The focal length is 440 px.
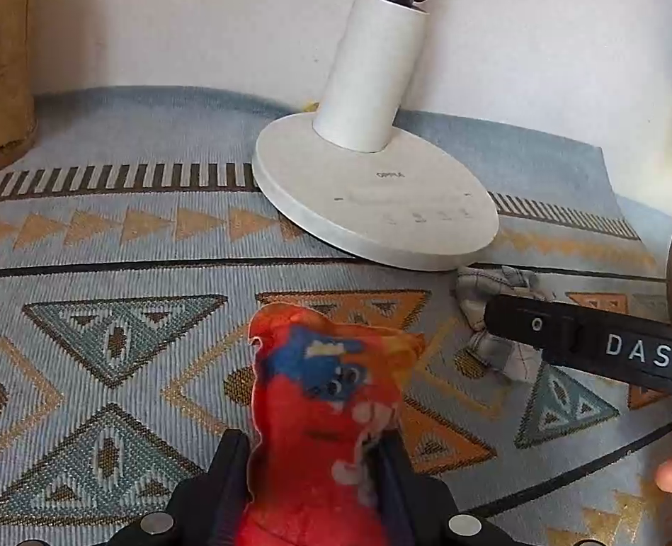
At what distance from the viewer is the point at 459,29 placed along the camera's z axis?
306mm

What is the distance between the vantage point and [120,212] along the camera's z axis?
19.8cm

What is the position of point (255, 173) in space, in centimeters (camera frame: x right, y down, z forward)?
(-4.4, -5.6, 23.4)

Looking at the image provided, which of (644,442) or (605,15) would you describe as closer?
(644,442)

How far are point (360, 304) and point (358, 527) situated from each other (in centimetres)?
11.1

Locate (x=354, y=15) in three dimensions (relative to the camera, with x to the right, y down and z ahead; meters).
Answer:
(0.013, -0.151, 0.223)

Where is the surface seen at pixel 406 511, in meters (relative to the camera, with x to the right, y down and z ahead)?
(0.015, 0.049, 0.079)

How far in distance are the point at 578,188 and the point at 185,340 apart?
41.6 centimetres

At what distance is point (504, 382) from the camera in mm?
185

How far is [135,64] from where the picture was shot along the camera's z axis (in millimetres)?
261

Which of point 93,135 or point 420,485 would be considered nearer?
point 420,485

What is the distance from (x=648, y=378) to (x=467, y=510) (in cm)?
7.9

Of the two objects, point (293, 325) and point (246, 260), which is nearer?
point (293, 325)

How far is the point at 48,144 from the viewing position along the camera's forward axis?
226 millimetres

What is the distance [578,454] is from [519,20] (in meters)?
0.336

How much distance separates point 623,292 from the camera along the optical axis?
29.5 centimetres

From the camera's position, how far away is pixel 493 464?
15.2 cm

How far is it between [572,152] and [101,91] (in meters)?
0.446

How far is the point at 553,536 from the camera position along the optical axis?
133mm

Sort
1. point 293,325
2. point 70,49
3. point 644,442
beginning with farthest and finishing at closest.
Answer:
point 70,49, point 644,442, point 293,325

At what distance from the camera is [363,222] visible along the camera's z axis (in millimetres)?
214

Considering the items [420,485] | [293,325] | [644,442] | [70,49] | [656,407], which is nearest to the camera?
[420,485]

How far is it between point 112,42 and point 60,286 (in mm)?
193
